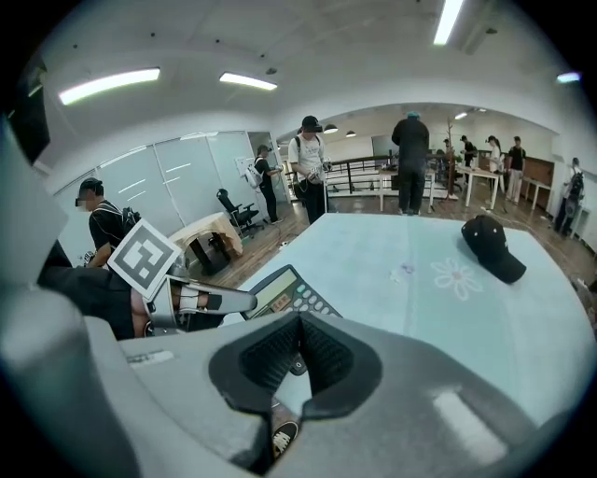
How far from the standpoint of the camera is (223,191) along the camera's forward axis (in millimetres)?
2411

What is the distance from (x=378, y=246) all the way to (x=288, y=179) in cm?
466.8

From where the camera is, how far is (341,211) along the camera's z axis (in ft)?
9.579

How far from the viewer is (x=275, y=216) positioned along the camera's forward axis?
10.694 feet

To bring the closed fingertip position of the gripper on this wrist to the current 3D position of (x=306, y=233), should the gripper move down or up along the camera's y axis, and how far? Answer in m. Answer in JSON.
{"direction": "up", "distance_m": 0.089}

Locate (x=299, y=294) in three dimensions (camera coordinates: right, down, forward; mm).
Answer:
(-1, 90, 230)

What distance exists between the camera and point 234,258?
7.576ft

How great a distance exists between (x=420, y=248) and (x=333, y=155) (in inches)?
310.24

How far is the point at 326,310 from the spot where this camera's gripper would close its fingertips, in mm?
142

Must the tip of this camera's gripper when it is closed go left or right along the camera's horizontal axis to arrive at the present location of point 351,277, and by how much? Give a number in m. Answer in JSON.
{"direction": "right", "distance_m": 0.149}

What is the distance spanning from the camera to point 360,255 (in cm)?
44.6

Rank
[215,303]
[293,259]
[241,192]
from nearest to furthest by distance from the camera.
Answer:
[215,303] → [293,259] → [241,192]

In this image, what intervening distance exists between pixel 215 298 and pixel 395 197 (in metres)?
3.860

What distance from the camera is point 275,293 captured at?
0.721 feet

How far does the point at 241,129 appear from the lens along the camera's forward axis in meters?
2.792

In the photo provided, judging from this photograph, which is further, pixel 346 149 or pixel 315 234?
pixel 346 149

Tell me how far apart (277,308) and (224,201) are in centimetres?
275.2

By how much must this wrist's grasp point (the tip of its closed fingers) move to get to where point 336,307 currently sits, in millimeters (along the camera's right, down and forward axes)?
(91, 102, 200)

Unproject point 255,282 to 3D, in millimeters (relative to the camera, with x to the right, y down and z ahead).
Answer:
(-147, 133, 435)

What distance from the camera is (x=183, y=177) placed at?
2078 millimetres

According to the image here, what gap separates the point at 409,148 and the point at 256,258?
284.3cm

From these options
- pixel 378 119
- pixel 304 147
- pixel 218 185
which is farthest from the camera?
pixel 378 119

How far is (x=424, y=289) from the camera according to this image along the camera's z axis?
0.267 m

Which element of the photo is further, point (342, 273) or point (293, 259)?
point (293, 259)

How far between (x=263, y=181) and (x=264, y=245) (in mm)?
1428

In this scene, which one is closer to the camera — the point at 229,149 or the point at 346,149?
the point at 229,149

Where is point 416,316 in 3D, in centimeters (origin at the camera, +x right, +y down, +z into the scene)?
(24.4, 15.9, 22.4)
